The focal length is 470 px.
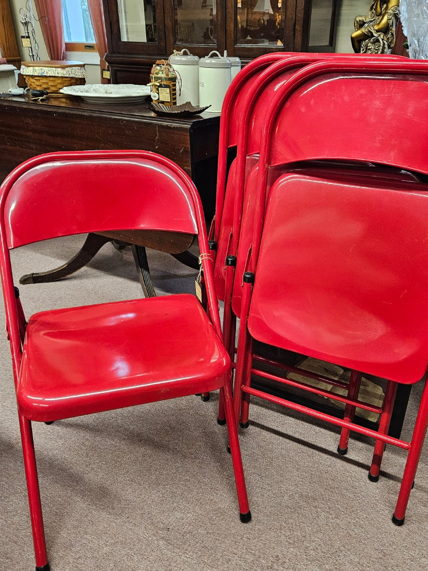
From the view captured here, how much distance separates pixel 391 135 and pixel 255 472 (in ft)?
2.86

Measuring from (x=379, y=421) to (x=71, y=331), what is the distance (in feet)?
2.65

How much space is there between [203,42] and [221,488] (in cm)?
256

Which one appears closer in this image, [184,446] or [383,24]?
[184,446]

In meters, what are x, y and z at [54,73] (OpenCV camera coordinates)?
(-0.66, -0.88, 2.04)

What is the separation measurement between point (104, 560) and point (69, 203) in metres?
0.80

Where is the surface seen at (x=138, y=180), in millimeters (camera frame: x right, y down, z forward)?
(-180, -251, 1159)

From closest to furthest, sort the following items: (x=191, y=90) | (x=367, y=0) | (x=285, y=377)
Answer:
(x=285, y=377) → (x=191, y=90) → (x=367, y=0)

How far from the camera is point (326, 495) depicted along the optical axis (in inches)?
45.3

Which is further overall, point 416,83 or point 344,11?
point 344,11

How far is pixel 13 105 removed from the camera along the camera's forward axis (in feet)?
6.58

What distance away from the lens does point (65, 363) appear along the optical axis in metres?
0.96

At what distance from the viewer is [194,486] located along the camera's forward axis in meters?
1.19

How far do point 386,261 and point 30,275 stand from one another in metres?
1.75

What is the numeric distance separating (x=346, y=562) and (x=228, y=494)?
1.02 ft

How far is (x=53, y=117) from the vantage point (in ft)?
6.13

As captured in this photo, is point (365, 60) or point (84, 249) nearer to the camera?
point (365, 60)

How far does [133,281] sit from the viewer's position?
2.27m

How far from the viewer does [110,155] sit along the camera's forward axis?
1.15 meters

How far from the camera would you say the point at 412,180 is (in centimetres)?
99

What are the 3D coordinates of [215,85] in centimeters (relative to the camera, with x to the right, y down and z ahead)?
(1, -70, 169)

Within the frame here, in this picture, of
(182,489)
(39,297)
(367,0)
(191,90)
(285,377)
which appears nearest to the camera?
(182,489)

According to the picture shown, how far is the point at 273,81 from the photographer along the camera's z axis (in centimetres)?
106
